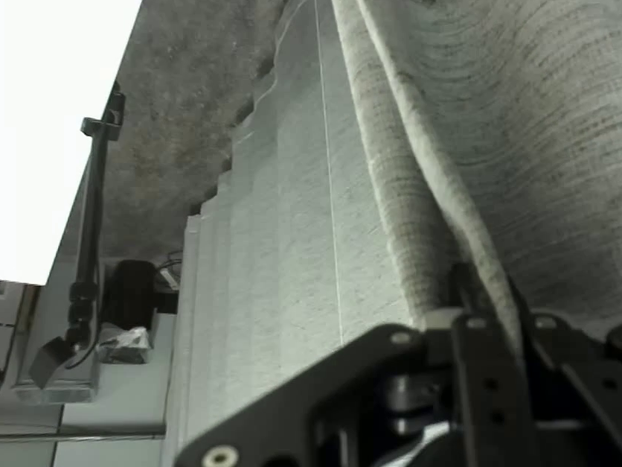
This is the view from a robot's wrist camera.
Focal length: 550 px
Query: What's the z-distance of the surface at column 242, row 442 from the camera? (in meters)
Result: around 0.09 meters
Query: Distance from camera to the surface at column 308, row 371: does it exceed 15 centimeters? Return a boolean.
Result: false
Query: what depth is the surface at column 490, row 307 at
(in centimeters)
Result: around 14 centimeters
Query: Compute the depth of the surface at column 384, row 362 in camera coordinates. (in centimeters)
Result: around 11 centimeters
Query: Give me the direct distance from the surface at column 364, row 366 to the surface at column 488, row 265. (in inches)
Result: around 2 inches
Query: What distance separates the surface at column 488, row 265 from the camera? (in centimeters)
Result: around 15 centimeters
